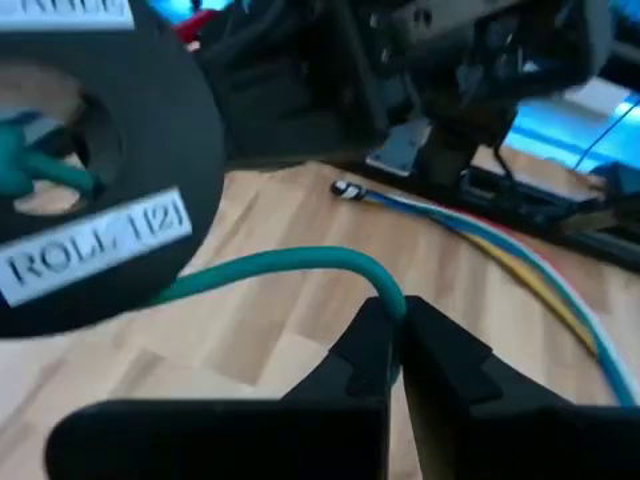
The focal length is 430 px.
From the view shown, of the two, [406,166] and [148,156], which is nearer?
[148,156]

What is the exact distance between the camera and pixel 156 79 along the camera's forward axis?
0.288 feet

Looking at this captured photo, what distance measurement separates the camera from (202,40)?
159mm

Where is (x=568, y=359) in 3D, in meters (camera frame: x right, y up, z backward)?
(0.224, -0.107, -0.372)

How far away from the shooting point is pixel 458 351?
72 mm

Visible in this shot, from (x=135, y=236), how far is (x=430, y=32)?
0.093m

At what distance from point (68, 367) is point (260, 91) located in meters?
0.268

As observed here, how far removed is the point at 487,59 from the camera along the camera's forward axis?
0.395 feet

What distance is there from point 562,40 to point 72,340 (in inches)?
13.49

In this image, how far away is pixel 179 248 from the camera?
0.302ft

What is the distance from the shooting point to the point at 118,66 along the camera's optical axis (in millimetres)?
83

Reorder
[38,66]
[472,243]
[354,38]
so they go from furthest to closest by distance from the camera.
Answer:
1. [472,243]
2. [354,38]
3. [38,66]

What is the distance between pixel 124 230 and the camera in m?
0.085

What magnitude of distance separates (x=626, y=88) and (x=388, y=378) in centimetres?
80.3

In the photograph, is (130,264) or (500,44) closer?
(130,264)

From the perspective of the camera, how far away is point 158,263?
9.0cm

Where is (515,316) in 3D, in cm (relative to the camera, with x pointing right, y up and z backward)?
(18.4, -7.2, -39.5)
